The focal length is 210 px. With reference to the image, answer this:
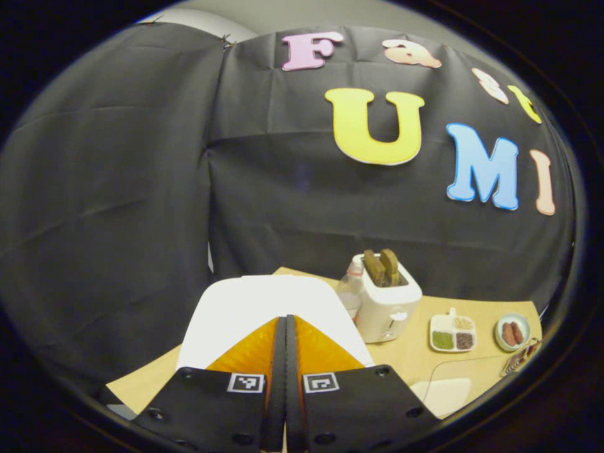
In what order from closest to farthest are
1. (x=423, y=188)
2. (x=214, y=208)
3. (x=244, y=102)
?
(x=423, y=188) → (x=244, y=102) → (x=214, y=208)

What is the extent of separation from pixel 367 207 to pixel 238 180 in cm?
53.6

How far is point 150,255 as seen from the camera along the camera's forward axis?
603mm

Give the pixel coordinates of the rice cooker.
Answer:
(260,309)

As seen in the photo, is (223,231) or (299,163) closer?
(299,163)

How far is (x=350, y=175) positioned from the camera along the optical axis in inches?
26.12

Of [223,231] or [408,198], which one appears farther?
[223,231]

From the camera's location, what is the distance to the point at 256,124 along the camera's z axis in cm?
70.0

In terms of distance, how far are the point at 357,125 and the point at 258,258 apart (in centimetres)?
75.9

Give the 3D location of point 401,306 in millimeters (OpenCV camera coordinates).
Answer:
(219, 194, 365)

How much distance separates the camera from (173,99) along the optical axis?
53.7cm

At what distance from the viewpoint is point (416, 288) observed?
1.238 ft

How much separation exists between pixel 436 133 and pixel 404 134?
0.425ft

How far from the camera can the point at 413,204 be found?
0.619 m

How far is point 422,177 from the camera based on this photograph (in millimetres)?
580

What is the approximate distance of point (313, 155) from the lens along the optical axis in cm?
67.8

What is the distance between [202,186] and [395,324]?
909 mm

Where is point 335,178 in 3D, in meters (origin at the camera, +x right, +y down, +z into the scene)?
(0.120, -0.191, 0.682)
